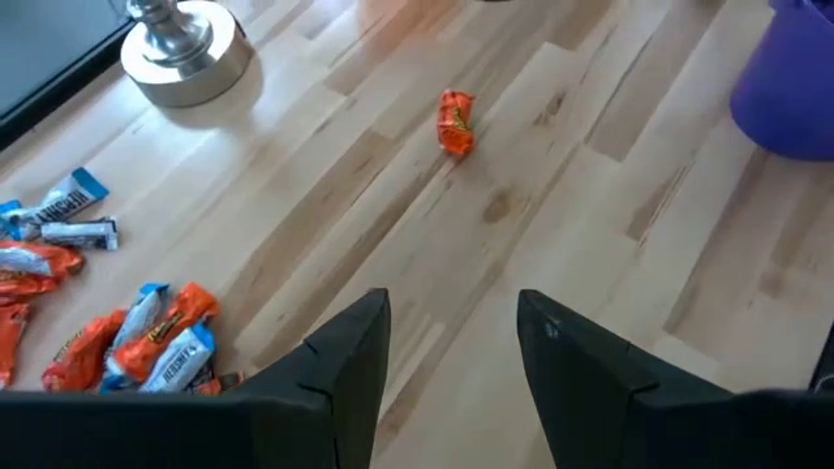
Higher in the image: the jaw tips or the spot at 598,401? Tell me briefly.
In the image, the jaw tips appear higher than the spot at 598,401.

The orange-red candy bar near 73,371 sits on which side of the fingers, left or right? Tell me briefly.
Hmm, left.

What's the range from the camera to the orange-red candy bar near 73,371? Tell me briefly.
Its depth is about 0.318 m.

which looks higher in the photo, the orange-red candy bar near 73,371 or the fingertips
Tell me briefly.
The fingertips are higher in the photo.

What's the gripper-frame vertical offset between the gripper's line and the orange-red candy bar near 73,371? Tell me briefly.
0.149 m down relative to the gripper axis.

